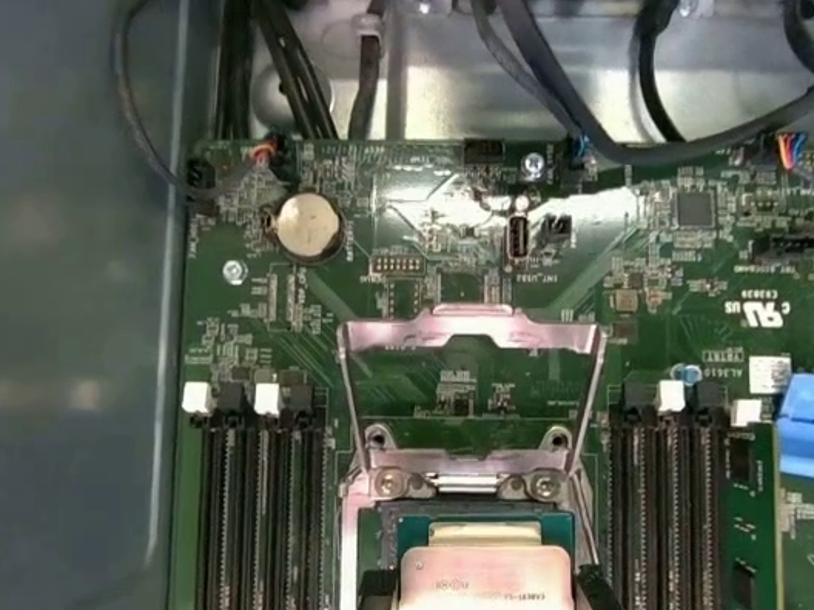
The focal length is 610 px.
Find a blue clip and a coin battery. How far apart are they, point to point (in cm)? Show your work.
Blue clip: at (810, 422), depth ≈ 18.4 cm
Coin battery: at (310, 227), depth ≈ 18.8 cm
Offset in the image plane ≈ 16.4 cm
Depth offset = 18.8 - 18.4 = 0.4 cm
Total distance = sqrt(offset in the image plane^2 + depth offset^2) = sqrt(16.4^2 + 0.4^2) = 16.4 cm
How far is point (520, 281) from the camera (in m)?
0.193
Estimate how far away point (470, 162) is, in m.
0.195
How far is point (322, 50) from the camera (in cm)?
21.9
